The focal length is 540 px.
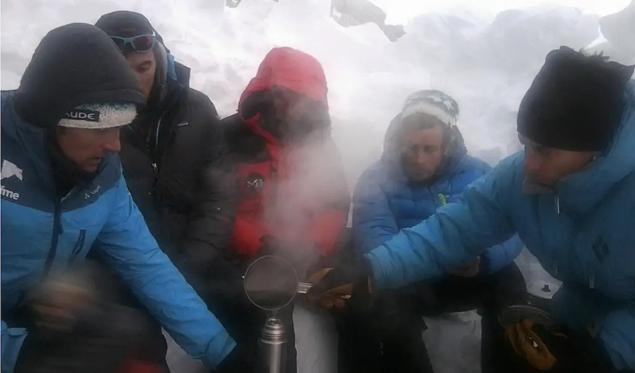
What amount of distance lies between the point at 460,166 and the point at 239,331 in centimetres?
91

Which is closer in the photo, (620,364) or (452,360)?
(620,364)

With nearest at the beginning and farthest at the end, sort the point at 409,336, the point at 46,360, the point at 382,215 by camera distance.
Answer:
the point at 46,360 < the point at 409,336 < the point at 382,215

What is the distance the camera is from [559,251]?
1.29 m

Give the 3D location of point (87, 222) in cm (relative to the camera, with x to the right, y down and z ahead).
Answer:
(-46, 7, 110)

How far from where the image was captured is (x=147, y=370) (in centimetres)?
102

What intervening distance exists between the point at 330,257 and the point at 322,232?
9 centimetres

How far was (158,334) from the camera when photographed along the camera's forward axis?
1.17 metres

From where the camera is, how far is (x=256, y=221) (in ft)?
5.65

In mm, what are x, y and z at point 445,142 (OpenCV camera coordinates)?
(419, -143, 1777)

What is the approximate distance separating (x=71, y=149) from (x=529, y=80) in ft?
6.51

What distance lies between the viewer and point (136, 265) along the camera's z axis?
3.94 ft

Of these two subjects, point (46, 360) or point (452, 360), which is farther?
point (452, 360)

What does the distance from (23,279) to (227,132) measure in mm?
898

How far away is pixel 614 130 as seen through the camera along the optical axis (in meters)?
1.10

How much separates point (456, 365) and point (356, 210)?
0.57 m

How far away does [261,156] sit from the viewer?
179 cm

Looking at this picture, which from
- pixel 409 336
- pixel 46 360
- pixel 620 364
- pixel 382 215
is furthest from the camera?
pixel 382 215

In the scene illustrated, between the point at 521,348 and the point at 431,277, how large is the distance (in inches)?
13.8

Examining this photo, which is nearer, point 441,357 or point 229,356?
point 229,356

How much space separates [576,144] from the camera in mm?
1106

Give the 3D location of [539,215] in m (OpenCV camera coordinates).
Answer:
(0.53, 0.07, 1.30)

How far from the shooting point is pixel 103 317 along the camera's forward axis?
39.8 inches
